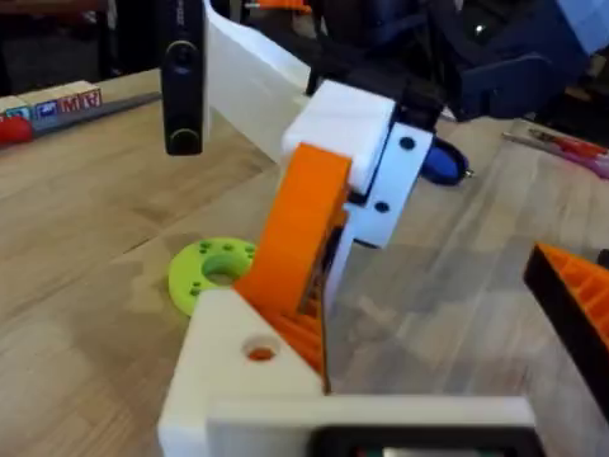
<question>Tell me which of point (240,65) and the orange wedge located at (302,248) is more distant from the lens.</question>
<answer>point (240,65)</answer>
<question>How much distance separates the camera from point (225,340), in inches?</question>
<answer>4 in</answer>
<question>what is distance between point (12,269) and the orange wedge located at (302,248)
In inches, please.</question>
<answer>13 in</answer>
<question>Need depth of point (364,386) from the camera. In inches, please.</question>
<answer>13 in</answer>
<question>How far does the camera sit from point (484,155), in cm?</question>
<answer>71 cm</answer>
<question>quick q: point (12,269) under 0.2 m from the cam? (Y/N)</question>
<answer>N</answer>
